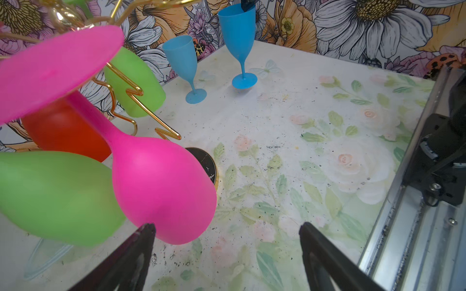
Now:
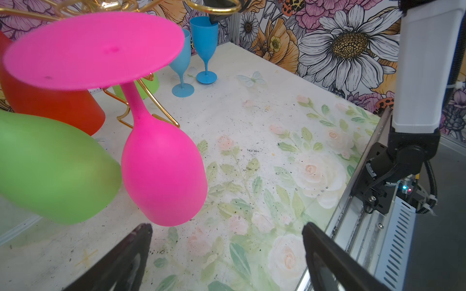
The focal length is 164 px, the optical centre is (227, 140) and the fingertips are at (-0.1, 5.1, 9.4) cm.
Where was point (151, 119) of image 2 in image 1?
[128, 139]
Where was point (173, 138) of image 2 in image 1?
[159, 154]
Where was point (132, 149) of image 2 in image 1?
[117, 171]
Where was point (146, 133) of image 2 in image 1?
[124, 154]
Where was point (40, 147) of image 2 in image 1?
[42, 181]
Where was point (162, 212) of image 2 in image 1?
[163, 228]
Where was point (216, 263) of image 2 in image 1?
[243, 275]
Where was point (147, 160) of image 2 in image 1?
[131, 180]
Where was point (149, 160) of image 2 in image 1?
[134, 180]
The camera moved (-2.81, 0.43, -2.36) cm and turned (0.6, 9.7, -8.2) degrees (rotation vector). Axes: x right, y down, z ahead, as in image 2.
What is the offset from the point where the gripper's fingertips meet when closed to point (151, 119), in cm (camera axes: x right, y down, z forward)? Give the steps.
Same point in image 1: (128, 139)
Lens distortion: small
Without the rotation = (128, 139) rotated by (-0.6, -9.7, 8.2) degrees = (87, 123)
Disparity in x = 87 - 151 = -64 px
Pixels from centre = 87 - 227 = -140 px
Depth = (focal length * move right - pixels from centre * move ahead) / disparity = (164 * (-2.81) - (-140) * (-2.36)) / (-64) = (-460.84 - 330.4) / (-64) = -791.24 / (-64) = 12.4 cm
Right of the camera: about -5.7 cm
Down from the camera: about -1.4 cm
Offset = (right, down, depth) - fingertips = (-5.7, -1.4, 12.4) - (-0.1, 5.1, 9.4) = (-5.6, -6.5, 3.0) cm
Would closing now pinch that exact spot? no
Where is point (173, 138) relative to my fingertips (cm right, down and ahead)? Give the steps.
Same point in image 1: (159, 154)
Lens distortion: small
Without the rotation = (159, 154) rotated by (-0.6, -9.7, 8.2) degrees = (122, 144)
Disparity in x = 122 - 173 = -51 px
Pixels from centre = 122 - 227 = -105 px
Depth = (focal length * move right - pixels from centre * move ahead) / disparity = (164 * (-2.81) - (-105) * (-2.36)) / (-51) = (-460.84 - 247.8) / (-51) = -708.64 / (-51) = 13.9 cm
Right of the camera = (x - centre x) * depth / focal length = (173 - 227) * 13.9 / 164 = -4.6 cm
Down from the camera = (y - centre y) * depth / focal length = (138 - 140) * 13.9 / 164 = -0.2 cm
Offset = (right, down, depth) - fingertips = (-4.6, -0.2, 13.9) - (-0.1, 5.1, 9.4) = (-4.5, -5.3, 4.5) cm
Would closing now pinch that exact spot? no
